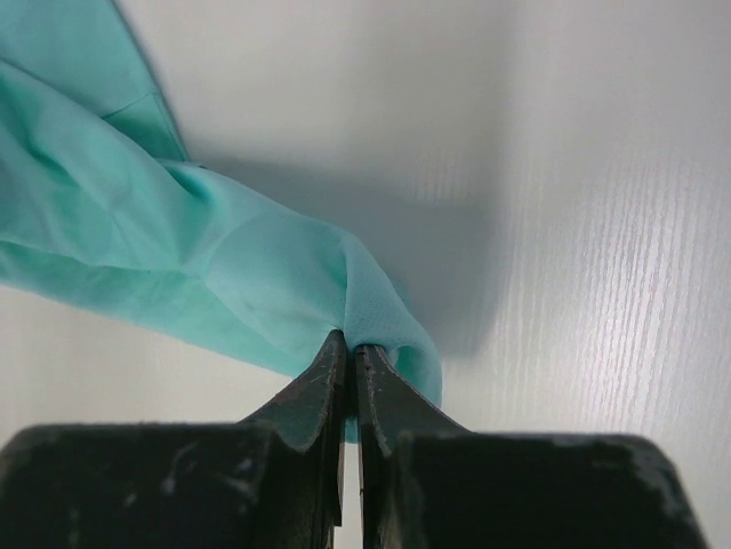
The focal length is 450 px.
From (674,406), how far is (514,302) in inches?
3.73

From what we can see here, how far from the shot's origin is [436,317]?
0.854 ft

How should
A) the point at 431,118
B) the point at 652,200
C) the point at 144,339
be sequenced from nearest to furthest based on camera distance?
the point at 652,200 → the point at 431,118 → the point at 144,339

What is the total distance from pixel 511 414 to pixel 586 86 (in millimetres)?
177

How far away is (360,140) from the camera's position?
0.830 ft

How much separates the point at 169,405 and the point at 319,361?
0.985ft

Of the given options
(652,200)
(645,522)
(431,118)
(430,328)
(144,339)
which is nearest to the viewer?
(645,522)

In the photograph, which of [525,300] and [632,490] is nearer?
[632,490]

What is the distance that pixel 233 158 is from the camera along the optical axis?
0.937 feet

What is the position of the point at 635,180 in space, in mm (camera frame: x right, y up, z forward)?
(128, 46, 210)

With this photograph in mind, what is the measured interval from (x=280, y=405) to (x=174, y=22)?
28.8cm

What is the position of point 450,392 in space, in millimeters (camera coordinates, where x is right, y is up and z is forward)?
(51, -69, 269)

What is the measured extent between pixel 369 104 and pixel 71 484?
24.3cm

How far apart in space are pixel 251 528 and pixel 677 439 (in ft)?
0.889

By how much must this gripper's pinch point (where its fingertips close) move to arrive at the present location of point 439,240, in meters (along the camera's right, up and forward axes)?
(0.045, 0.041, 0.101)

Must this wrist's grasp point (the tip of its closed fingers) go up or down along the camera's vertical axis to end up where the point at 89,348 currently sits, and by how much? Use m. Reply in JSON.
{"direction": "down", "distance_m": 0.039}

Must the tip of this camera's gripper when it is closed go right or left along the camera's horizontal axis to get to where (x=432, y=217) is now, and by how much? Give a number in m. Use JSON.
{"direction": "right", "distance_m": 0.041}

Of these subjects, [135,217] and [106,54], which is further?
[106,54]

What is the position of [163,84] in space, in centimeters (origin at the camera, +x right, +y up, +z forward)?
(-13.3, 12.8, 29.2)

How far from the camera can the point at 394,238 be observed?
10.18 inches

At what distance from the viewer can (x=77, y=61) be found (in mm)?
295

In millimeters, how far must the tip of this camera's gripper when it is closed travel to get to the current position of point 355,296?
16

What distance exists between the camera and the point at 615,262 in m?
0.221

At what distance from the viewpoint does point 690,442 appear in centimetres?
22.8

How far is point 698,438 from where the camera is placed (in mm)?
226

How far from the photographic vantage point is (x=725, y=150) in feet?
0.640

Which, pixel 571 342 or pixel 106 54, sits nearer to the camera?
pixel 571 342
